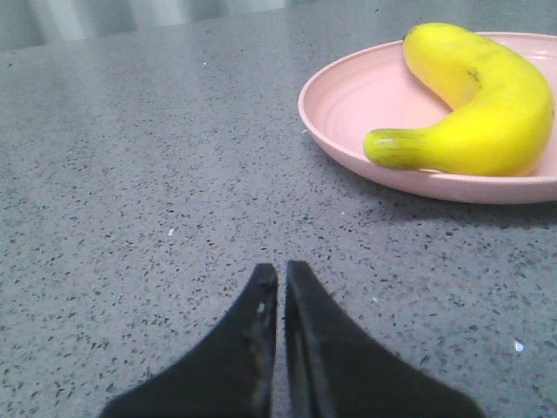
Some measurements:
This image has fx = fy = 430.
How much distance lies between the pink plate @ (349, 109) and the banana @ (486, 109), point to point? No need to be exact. 12 centimetres
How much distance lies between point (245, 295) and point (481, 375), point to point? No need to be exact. 10 centimetres
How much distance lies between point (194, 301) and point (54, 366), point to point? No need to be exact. 6 centimetres
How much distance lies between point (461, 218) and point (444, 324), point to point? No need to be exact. 7 centimetres
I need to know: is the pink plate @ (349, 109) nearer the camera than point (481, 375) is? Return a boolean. false
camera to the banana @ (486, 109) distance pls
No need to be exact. 19 centimetres or so.
